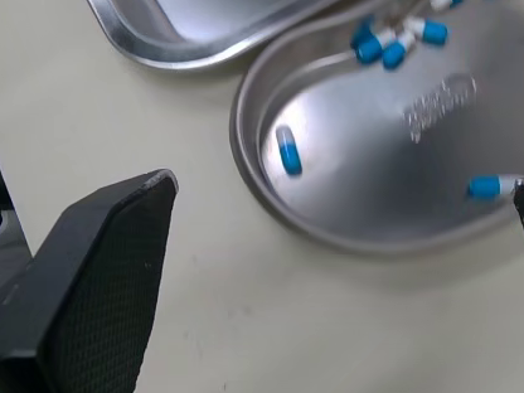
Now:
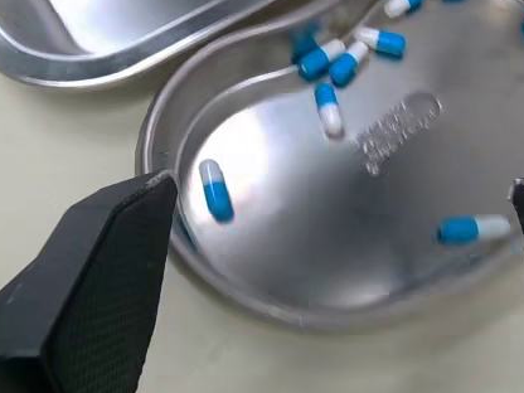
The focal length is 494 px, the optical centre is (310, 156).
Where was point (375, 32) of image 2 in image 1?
[422, 22]
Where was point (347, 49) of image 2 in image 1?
[397, 38]
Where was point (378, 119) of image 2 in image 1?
[422, 96]
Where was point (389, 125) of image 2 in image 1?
[431, 101]
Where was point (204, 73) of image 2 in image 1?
[281, 57]
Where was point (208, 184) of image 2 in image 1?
[283, 146]
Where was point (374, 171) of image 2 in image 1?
[417, 139]
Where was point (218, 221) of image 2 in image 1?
[290, 175]
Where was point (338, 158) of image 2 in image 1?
[387, 127]
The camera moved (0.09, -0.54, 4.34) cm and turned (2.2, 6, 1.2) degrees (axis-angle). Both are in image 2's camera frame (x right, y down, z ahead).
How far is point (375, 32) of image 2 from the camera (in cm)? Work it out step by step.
Match in image 1: (422, 22)
Lens distortion: small
With the camera's turn undone = (422, 22) rotated by (-2.2, -6, -1.2) degrees = (365, 43)
Parallax in y = 43 - 32 = 11 px
Pixels from centre = 43 - 156 = -113 px
Depth = (focal length · move down - pixels from centre · move ahead) / parallax = (494 · (-0.54) - (-113) · 4.34) / 11 = (-266.76 - (-490.42)) / 11 = 223.66 / 11 = 20.3 cm
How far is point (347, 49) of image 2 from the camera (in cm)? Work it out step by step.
Match in image 1: (397, 38)
Lens distortion: small
With the camera's turn undone = (397, 38) rotated by (-2.2, -6, -1.2) degrees = (342, 58)
Parallax in y = 58 - 49 = 9 px, too small to triangulate
Depth by eye ≈ 19.5 cm
